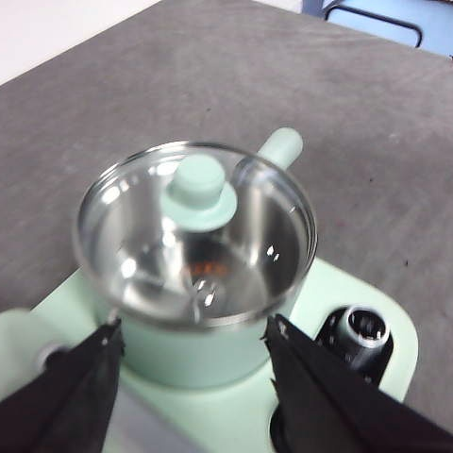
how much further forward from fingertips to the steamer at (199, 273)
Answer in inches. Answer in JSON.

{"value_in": 6.6}

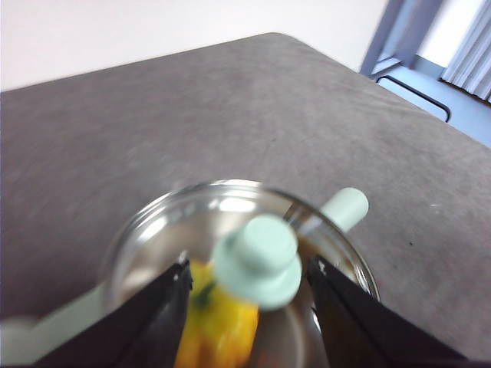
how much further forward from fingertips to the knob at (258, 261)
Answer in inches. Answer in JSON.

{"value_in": 1.6}

